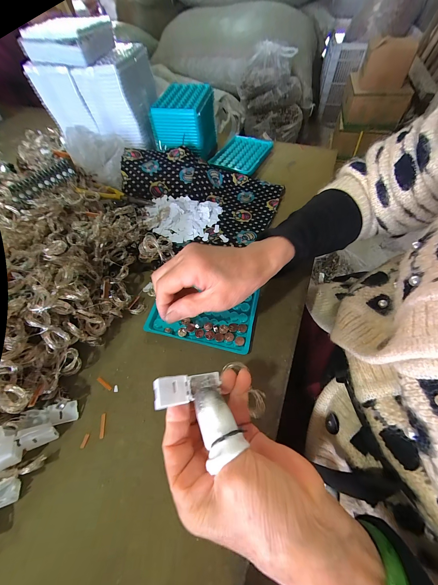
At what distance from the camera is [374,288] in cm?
23.7

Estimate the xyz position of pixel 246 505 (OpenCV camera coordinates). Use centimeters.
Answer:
(1.5, 11.7, 12.3)

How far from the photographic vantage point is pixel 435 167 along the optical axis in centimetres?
20.4

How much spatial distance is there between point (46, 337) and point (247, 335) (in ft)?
0.692

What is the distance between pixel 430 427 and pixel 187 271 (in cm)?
20.0

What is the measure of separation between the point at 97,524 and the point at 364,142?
186.4 cm

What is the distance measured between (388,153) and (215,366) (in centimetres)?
30.5

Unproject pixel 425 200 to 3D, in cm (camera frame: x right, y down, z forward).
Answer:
(20.9, -9.3, 22.6)

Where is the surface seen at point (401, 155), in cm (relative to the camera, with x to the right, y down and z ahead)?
(18.8, -14.1, 23.0)

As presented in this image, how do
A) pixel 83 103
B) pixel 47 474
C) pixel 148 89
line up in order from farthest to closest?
pixel 148 89 > pixel 83 103 > pixel 47 474

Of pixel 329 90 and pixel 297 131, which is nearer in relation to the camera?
pixel 297 131

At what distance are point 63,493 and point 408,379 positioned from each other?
1.001 ft

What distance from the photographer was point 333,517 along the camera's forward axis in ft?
0.444

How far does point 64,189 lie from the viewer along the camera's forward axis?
0.343m

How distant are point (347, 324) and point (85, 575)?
1.002 feet

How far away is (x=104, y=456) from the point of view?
0.216m

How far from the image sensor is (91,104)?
39.9 cm

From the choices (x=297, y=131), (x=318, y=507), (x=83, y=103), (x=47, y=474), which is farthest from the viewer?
(x=297, y=131)

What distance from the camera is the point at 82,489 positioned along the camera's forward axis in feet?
0.671

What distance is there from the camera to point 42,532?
192mm

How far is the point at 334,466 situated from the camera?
25.0cm

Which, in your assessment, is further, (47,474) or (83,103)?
(83,103)

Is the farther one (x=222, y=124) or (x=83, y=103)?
(x=222, y=124)
